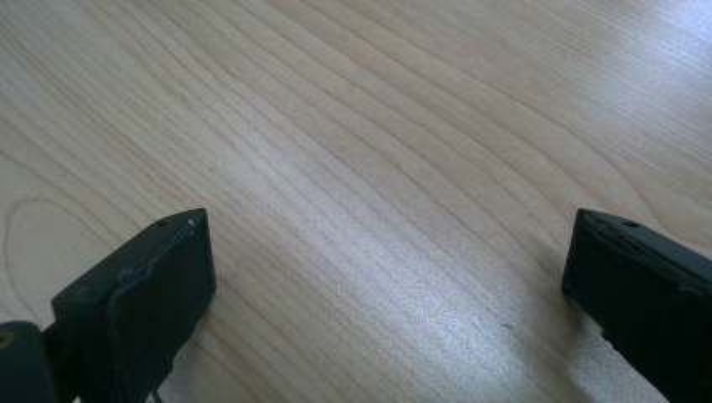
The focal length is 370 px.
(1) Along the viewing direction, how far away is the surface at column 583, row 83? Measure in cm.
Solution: 13.0
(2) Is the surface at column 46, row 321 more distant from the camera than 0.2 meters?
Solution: no
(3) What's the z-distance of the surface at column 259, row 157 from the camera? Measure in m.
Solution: 0.116
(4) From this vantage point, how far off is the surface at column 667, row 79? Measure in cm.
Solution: 13.0
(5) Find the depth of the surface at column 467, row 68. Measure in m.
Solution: 0.133
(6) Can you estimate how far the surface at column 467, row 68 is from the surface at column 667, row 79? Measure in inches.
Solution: 2.8
